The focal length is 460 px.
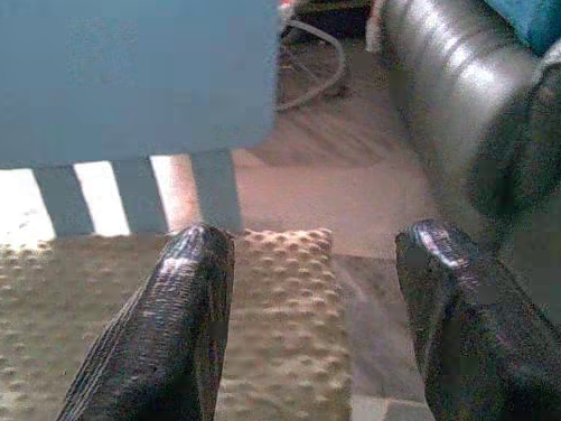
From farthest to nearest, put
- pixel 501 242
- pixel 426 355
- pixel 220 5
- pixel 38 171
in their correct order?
pixel 501 242 > pixel 38 171 > pixel 220 5 > pixel 426 355

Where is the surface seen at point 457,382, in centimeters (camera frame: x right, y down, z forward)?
(2.8, 2.7, 7.3)

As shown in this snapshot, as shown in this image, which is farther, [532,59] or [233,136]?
[532,59]

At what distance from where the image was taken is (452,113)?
0.69m

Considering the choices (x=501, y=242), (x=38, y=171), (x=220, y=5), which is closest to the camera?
(x=220, y=5)

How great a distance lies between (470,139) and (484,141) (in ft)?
0.09

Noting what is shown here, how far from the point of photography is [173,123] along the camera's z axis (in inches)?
18.91

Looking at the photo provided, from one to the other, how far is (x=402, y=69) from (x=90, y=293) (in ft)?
2.55

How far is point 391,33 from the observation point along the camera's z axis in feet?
3.48

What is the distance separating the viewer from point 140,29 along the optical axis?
0.43 metres

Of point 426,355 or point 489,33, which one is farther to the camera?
point 489,33

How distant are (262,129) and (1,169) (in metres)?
0.29

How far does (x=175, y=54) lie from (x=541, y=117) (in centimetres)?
40.0

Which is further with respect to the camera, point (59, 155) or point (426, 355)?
point (59, 155)

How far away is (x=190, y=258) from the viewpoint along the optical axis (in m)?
0.08

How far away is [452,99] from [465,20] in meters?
0.17

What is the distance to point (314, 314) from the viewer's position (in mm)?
461

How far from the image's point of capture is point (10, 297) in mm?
503

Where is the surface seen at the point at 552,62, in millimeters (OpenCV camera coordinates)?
(279, -152, 464)

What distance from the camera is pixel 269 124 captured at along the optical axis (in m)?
0.48

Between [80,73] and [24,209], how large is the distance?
87.6 cm

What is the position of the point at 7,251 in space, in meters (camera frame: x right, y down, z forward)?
(-0.325, 0.049, 0.545)

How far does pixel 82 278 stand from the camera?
508 millimetres
